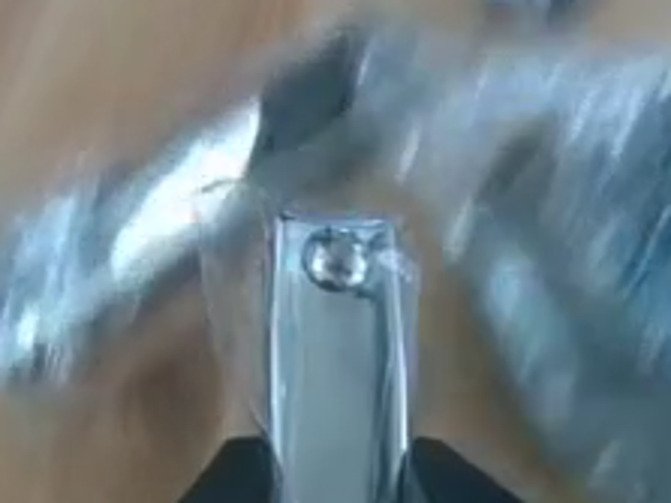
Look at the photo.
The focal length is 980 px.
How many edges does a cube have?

Twelve

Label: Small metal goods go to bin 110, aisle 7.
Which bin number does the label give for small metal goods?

Bin 110

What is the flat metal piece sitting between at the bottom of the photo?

Two dark gripper fingers

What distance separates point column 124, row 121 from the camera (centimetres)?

15.6 centimeters

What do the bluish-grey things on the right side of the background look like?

They look glossy and blurred, with pale diagonal streaks.

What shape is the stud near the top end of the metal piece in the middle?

Round

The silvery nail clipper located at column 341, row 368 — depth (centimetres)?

10.1 centimeters

